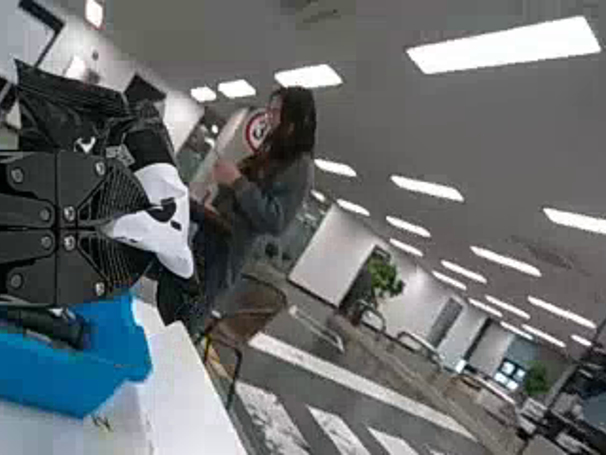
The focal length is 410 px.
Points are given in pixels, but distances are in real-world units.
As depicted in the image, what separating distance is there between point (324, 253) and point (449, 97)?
3826 mm

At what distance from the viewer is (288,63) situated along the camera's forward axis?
4.214 metres

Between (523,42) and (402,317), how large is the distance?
16.229ft

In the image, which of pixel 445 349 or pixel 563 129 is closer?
pixel 563 129

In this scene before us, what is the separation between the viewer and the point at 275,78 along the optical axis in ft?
15.351

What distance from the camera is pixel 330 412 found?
3231 mm

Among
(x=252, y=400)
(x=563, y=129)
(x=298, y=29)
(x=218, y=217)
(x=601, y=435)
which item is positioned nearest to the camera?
(x=218, y=217)

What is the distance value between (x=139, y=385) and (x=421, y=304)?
6554 mm

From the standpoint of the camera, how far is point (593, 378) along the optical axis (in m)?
5.525

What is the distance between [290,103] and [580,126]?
2292 millimetres

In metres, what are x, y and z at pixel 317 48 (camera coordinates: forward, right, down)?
(3.679, 0.122, -1.605)

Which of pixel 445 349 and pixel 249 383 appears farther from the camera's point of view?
pixel 445 349

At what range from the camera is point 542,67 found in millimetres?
2598

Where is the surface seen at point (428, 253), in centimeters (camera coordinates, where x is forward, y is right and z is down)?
(678.8, 202.6, 41.3)

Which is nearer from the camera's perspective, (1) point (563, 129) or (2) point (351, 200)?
(1) point (563, 129)

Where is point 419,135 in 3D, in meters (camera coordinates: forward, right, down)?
(4.170, 1.155, -0.919)

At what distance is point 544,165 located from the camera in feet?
11.571

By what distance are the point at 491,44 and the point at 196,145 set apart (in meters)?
5.158

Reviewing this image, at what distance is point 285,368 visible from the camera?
3599 millimetres

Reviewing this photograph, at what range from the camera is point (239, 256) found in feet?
5.049

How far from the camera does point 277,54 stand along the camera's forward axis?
4136 mm

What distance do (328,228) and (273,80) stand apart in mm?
2795

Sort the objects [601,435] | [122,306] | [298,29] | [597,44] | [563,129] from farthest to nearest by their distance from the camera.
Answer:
[601,435]
[298,29]
[563,129]
[597,44]
[122,306]
